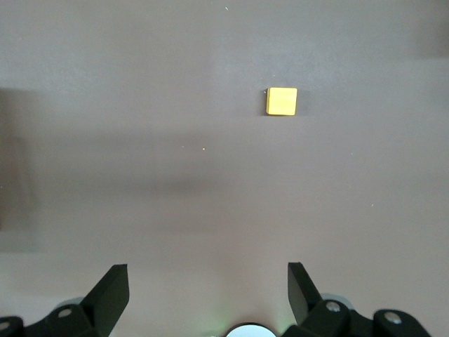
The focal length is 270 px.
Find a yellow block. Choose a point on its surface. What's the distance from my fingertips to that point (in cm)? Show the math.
Where the fingertips would meet: pixel (208, 268), depth ≈ 16.4 cm
Yellow block: pixel (281, 98), depth ≈ 51.2 cm
Forward = object depth − fingertip depth = 51.2 − 16.4 = 34.8 cm
Right of the fingertips ≈ 11.5 cm
Down from the fingertips ≈ -19.4 cm
Straight-line distance = √(forward² + right² + down²) = √(34.8² + 11.5² + (-19.4)²) = 41.5 cm
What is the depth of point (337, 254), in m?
0.637
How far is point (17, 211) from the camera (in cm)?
64.8
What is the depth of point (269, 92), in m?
0.520
